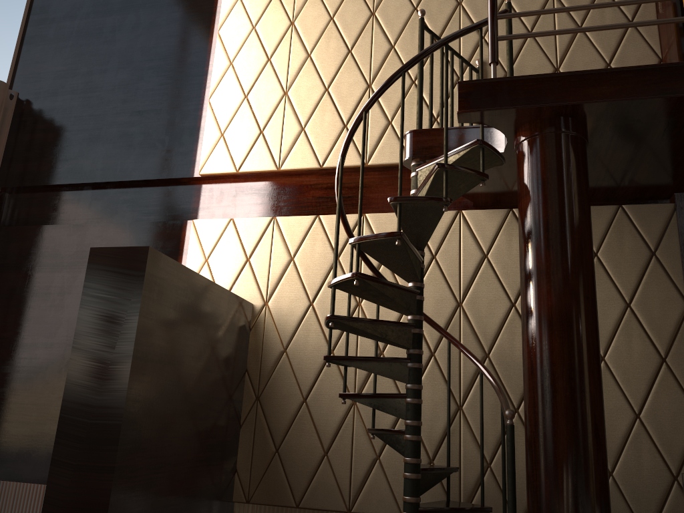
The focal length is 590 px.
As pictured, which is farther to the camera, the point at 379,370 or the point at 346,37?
the point at 346,37

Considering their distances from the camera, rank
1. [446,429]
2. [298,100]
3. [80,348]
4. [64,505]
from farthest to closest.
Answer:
[298,100]
[446,429]
[80,348]
[64,505]

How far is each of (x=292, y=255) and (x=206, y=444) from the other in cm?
127

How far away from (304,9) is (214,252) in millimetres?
1926

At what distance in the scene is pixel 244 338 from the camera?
3.65 metres

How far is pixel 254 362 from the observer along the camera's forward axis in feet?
12.0

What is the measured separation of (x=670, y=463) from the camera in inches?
117

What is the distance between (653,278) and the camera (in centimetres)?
325

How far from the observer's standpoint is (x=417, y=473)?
2.71m

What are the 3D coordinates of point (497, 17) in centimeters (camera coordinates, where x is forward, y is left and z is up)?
(280, -73, 113)

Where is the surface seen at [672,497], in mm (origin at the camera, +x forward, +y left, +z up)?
(2929, -1633, -1191)

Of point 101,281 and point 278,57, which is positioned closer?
point 101,281

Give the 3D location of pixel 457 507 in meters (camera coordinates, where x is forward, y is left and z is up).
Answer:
(2.77, -0.54, -1.17)

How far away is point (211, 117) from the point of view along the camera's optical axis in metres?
4.28

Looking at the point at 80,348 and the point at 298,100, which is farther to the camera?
the point at 298,100

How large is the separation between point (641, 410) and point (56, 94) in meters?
4.69

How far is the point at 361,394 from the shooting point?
2.99 meters

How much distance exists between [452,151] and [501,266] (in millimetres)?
876

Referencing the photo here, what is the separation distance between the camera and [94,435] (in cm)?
244

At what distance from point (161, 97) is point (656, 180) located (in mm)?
3412

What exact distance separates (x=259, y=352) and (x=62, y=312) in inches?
60.1

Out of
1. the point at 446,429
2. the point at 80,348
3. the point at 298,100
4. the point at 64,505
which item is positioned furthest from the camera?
the point at 298,100

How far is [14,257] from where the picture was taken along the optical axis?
4.38 metres
